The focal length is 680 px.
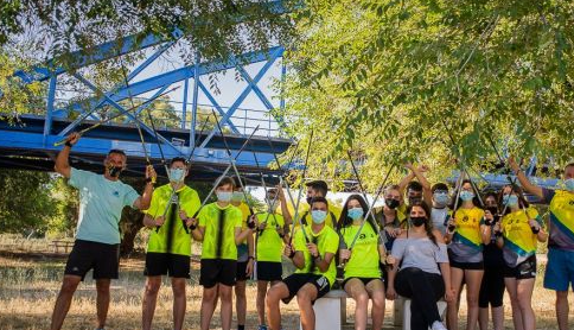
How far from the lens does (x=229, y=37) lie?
783 cm

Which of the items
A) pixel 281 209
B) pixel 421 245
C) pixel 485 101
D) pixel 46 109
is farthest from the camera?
pixel 46 109

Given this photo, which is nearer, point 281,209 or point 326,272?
point 326,272

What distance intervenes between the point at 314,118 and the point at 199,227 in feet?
17.5

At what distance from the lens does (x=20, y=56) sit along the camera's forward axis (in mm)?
9436

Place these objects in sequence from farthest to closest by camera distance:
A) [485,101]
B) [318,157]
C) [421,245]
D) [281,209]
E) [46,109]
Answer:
[46,109], [318,157], [281,209], [421,245], [485,101]

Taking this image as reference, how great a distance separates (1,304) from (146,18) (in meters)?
5.24

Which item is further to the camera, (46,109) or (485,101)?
(46,109)

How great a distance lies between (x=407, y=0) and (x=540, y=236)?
287 centimetres

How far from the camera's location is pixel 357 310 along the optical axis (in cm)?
634

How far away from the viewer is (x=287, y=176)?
1329 cm

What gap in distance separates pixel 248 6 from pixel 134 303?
17.1ft

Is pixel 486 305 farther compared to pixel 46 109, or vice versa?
pixel 46 109

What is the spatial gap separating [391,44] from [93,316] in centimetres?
535

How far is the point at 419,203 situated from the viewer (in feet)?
22.2

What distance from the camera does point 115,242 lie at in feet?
22.3

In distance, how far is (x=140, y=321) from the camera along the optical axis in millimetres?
8582

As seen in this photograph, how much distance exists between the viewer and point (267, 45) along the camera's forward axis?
8360 mm

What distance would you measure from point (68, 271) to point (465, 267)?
409cm

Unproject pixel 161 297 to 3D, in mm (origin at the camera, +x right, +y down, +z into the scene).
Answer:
(-2171, 2301, 11958)

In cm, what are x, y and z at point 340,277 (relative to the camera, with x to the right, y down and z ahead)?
(60, 124, 754)

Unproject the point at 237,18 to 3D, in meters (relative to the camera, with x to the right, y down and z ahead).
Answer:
(-0.55, -1.66, 7.79)

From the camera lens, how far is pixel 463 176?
734 centimetres
